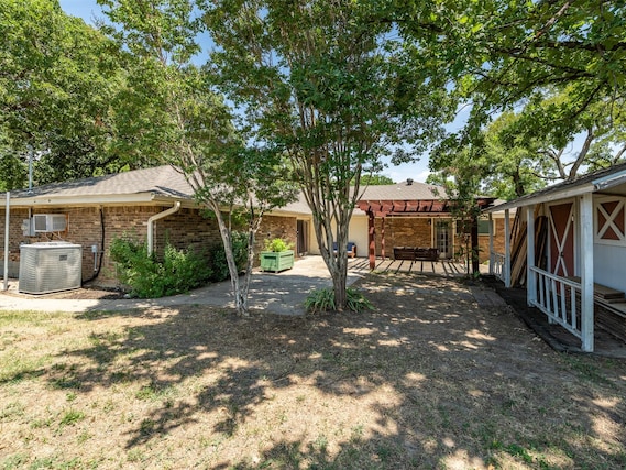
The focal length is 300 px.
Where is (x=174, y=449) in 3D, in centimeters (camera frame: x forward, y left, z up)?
(246, 111, -173)

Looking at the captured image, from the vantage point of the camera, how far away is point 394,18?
4677 mm

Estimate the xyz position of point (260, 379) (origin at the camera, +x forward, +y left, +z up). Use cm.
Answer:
(361, 62, -173)

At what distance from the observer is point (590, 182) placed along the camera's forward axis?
3.68m

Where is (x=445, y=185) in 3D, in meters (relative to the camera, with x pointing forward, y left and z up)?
(10.90, -4.94, 1.84)

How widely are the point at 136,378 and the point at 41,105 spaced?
12.8 metres

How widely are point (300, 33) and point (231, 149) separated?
258 cm

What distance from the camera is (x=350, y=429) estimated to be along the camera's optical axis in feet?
8.72

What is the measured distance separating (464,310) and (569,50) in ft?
16.6

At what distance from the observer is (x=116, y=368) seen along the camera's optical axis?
12.9 feet

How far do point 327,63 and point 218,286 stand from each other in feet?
22.6

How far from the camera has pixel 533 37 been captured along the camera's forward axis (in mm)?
4450

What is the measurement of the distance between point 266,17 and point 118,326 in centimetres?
619

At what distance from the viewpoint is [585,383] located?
3237 millimetres

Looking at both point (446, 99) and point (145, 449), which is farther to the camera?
point (446, 99)

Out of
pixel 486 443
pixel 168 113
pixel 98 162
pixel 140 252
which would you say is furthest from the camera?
pixel 98 162

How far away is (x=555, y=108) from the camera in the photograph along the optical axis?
23.2 ft

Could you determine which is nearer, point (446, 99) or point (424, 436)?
point (424, 436)

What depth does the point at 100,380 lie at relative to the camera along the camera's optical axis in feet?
11.9

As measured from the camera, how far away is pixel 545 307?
18.8 ft

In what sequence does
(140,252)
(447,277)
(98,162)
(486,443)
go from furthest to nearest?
(98,162) → (447,277) → (140,252) → (486,443)

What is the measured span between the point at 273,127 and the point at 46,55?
10.7 meters

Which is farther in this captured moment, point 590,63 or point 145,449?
point 590,63
